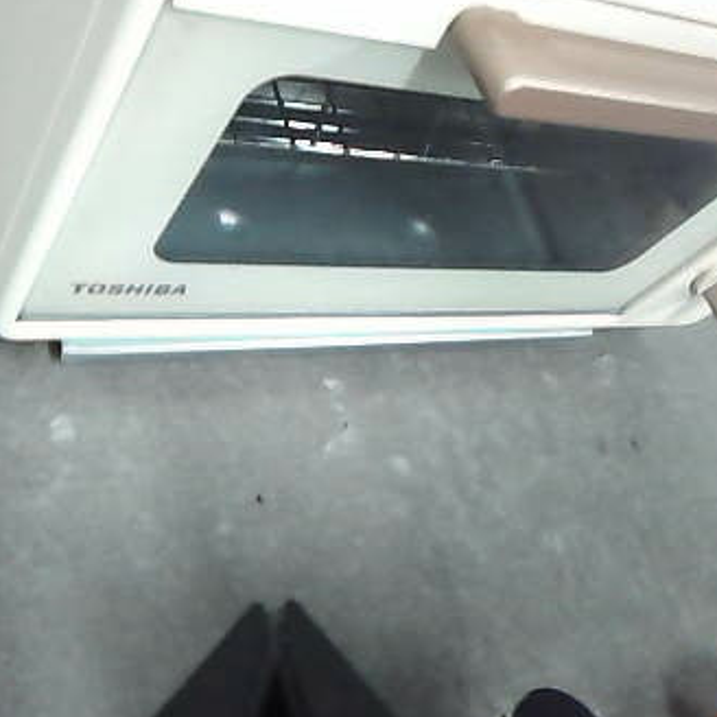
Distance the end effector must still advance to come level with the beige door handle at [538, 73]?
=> Approx. 0.149m.
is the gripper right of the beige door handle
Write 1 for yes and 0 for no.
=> 0
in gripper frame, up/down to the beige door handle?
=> Moving 0.059m up aligns it.
